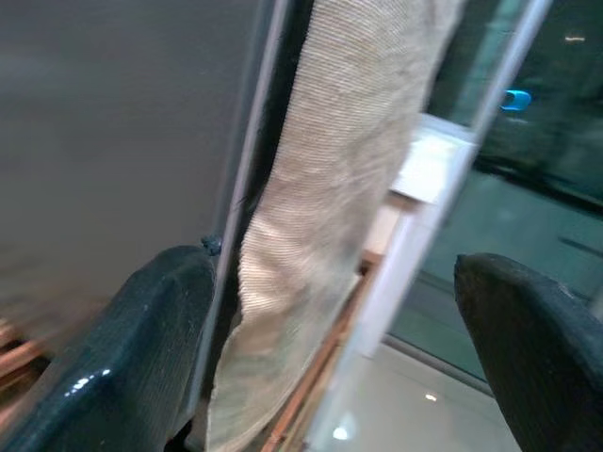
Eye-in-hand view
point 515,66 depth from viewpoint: 39.0 inches.
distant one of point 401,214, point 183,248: Point 401,214.
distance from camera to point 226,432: 11.5 inches.
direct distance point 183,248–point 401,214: 25.9 inches.
